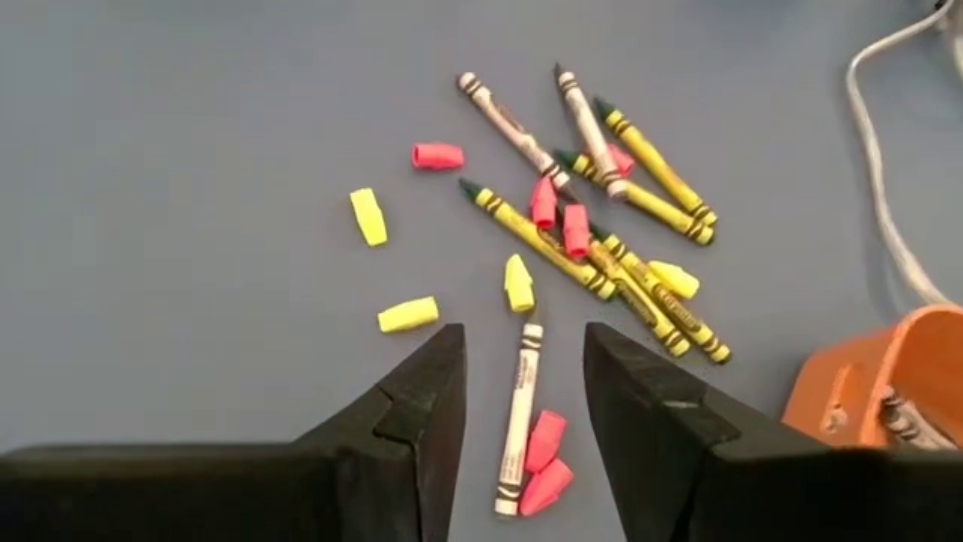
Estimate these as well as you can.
axial distance tip to the pale crayon at (519, 414) ... 7 centimeters
